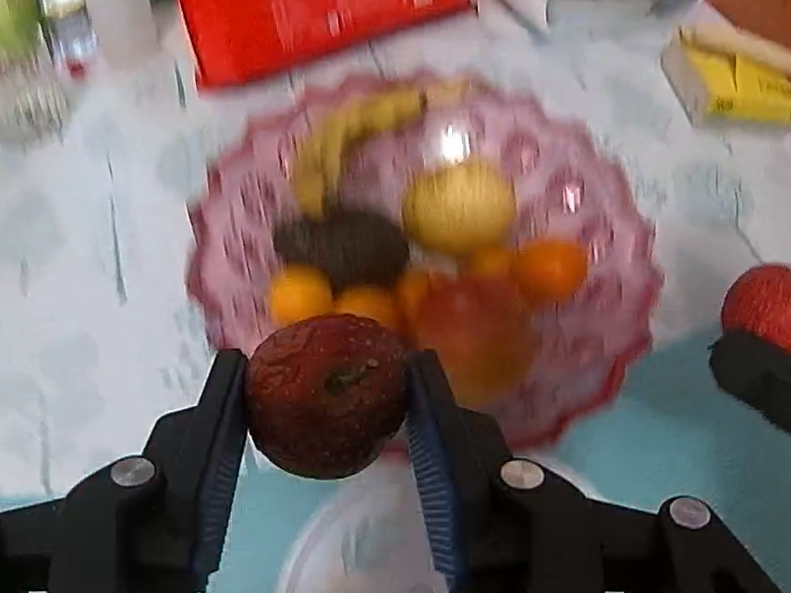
To slide the pale yellow round fruit located at (x=457, y=208) toward the dark red wrinkled round fruit located at (x=326, y=397), which way do I push it, right or left, from the camera's view? Left
From the camera's view, does putting your hand on the right side of the pale yellow round fruit located at (x=457, y=208) and pushing move the pale yellow round fruit located at (x=457, y=208) toward the dark red wrinkled round fruit located at (x=326, y=397)? Yes
If the two objects were actually the same size, which would look bigger in the image, the yellow banana or the dark red wrinkled round fruit located at (x=326, y=397)? The dark red wrinkled round fruit
If a fog effect that thickens with distance were added to this image, which of the dark red wrinkled round fruit located at (x=326, y=397) or the yellow banana would stay more clearly visible? The dark red wrinkled round fruit
